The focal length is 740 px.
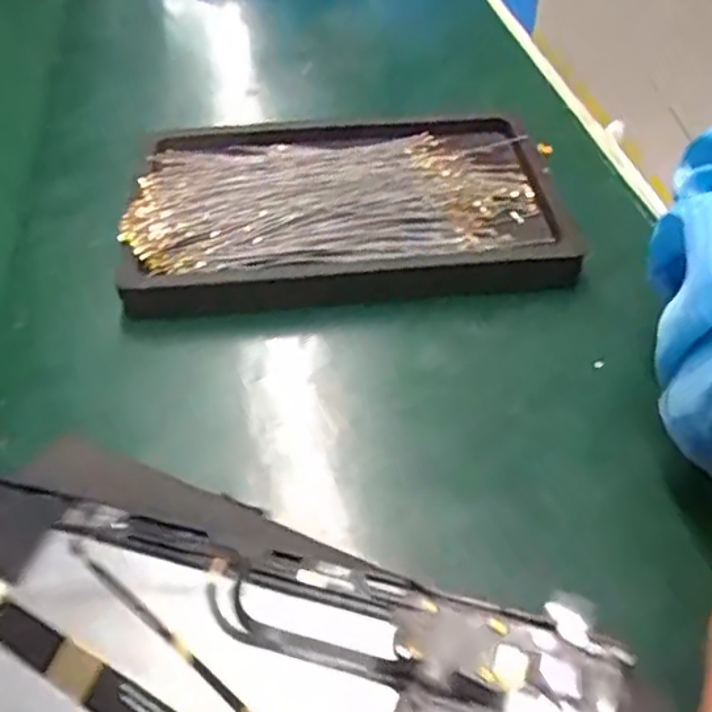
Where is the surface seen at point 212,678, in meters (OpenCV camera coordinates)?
(-0.043, 0.097, 0.224)

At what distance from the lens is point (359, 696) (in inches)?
8.48

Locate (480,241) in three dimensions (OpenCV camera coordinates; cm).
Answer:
(6.8, -6.3, 41.0)

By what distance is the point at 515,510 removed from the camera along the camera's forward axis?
1.001 ft

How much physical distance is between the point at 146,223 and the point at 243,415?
12.7 cm

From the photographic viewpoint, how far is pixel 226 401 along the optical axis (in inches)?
13.91

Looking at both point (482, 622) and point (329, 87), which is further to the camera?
point (329, 87)

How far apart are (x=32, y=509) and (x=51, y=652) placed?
58 millimetres

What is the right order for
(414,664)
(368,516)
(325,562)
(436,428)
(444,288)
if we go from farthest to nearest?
1. (444,288)
2. (436,428)
3. (368,516)
4. (325,562)
5. (414,664)

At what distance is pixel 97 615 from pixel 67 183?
0.33 metres

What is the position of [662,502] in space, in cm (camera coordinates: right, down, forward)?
(12.7, 6.1, 30.8)

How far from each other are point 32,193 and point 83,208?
0.154 feet

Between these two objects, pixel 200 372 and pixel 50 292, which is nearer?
pixel 200 372

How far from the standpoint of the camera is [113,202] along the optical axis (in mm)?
460

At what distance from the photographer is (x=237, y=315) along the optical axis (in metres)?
0.39

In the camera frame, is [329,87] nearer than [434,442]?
No

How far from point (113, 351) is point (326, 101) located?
25.96 inches

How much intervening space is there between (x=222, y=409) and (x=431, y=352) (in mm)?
107

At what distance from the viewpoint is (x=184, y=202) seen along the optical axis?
0.41 m

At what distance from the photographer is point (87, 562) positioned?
0.26 m

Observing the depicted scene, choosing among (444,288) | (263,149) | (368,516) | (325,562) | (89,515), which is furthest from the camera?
(263,149)

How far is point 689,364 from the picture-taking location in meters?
0.28

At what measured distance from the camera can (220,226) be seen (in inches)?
15.75
